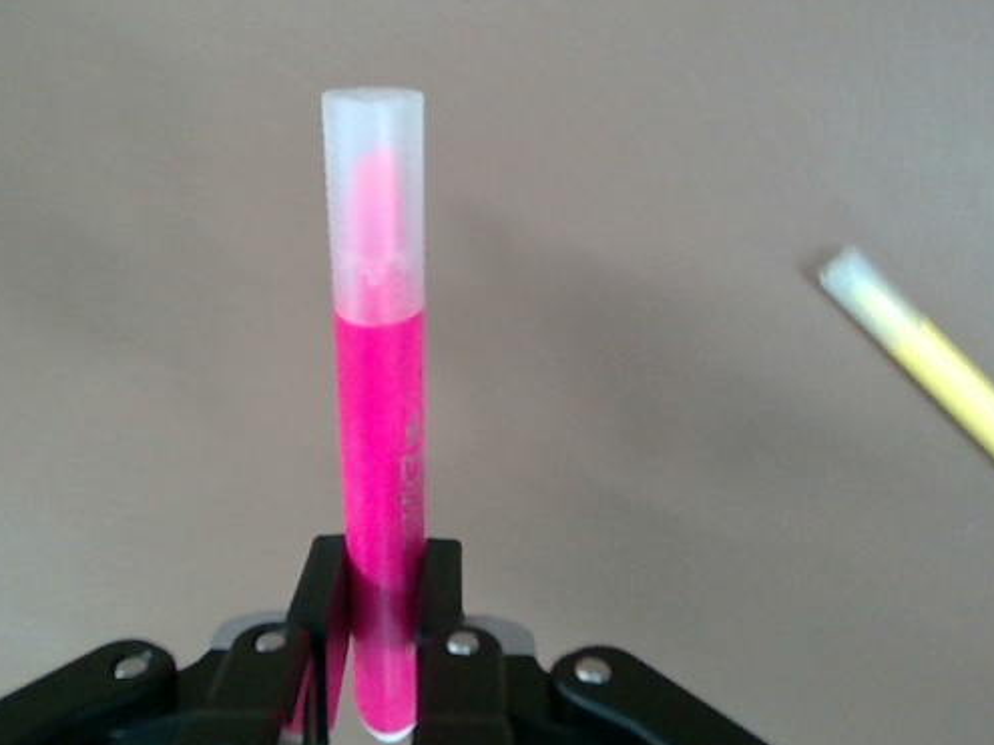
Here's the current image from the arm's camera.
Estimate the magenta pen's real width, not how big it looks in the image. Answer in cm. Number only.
1.5
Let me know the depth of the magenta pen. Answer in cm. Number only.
13.6
